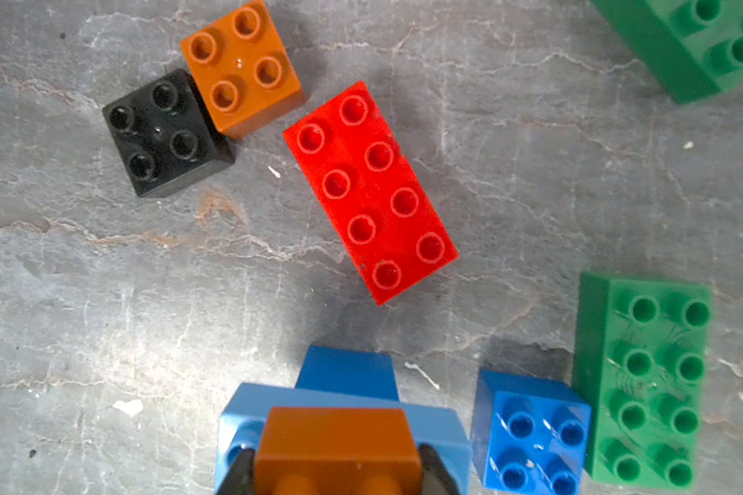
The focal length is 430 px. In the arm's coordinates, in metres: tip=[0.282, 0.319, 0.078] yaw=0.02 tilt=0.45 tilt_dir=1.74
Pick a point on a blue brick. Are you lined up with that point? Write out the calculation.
Blue brick: pixel (344, 368)
Going straight down, the gripper lands at: (338, 467)
Gap right in the picture: about -0.002 m
Gap up in the picture: about 0.004 m
Picture right, in the arm's axes = (cos(yaw), sin(yaw)) = (cos(0.02), sin(0.02)) = (1.000, 0.020)
Picture up, in the arm's axes = (-sin(yaw), cos(yaw)) = (-0.020, 1.000)
Move = gap right * picture right + gap up * picture up = -0.002 * (1.000, 0.020) + 0.004 * (-0.020, 1.000) = (-0.002, 0.004) m
Target = tip + move = (0.282, 0.319) + (-0.002, 0.004) = (0.280, 0.323) m
Length of the move = sqrt((-0.002)^2 + 0.004^2) = 0.004 m
Lined up (within 0.02 m)? 0.004 < 0.02, so yes
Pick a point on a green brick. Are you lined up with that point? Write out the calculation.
Green brick: pixel (647, 379)
Going straight down, the gripper lands at: (338, 467)
Gap right in the picture: about 0.098 m
Gap up in the picture: about 0.004 m
Picture right, in the arm's axes = (cos(yaw), sin(yaw)) = (cos(0.02), sin(0.02)) = (1.000, 0.020)
Picture up, in the arm's axes = (-sin(yaw), cos(yaw)) = (-0.020, 1.000)
Move = gap right * picture right + gap up * picture up = 0.098 * (1.000, 0.020) + 0.004 * (-0.020, 1.000) = (0.098, 0.006) m
Target = tip + move = (0.282, 0.319) + (0.098, 0.006) = (0.380, 0.325) m
Length of the move = sqrt(0.098^2 + 0.006^2) = 0.098 m
Lined up (within 0.02 m)? 0.098 >= 0.02, so no
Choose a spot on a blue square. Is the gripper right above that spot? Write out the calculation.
Blue square: pixel (532, 435)
Going straight down, the gripper lands at: (338, 467)
Gap right in the picture: about 0.060 m
Gap up in the picture: about -0.013 m, ignoring height (the point only appears above the landing spot because of the viewpoint)
Picture right, in the arm's axes = (cos(yaw), sin(yaw)) = (cos(0.02), sin(0.02)) = (1.000, 0.020)
Picture up, in the arm's axes = (-sin(yaw), cos(yaw)) = (-0.020, 1.000)
Move = gap right * picture right + gap up * picture up = 0.060 * (1.000, 0.020) + (-0.013) * (-0.020, 1.000) = (0.060, -0.012) m
Target = tip + move = (0.282, 0.319) + (0.060, -0.012) = (0.342, 0.307) m
Length of the move = sqrt(0.060^2 + (-0.012)^2) = 0.061 m
Lined up (within 0.02 m)? 0.061 >= 0.02, so no
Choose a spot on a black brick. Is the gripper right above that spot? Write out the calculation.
Black brick: pixel (160, 135)
Going straight down, the gripper lands at: (338, 467)
Gap right in the picture: about -0.064 m
Gap up in the picture: about 0.077 m
Picture right, in the arm's axes = (cos(yaw), sin(yaw)) = (cos(0.02), sin(0.02)) = (1.000, 0.020)
Picture up, in the arm's axes = (-sin(yaw), cos(yaw)) = (-0.020, 1.000)
Move = gap right * picture right + gap up * picture up = -0.064 * (1.000, 0.020) + 0.077 * (-0.020, 1.000) = (-0.066, 0.076) m
Target = tip + move = (0.282, 0.319) + (-0.066, 0.076) = (0.216, 0.395) m
Length of the move = sqrt((-0.066)^2 + 0.076^2) = 0.101 m
Lined up (within 0.02 m)? 0.101 >= 0.02, so no
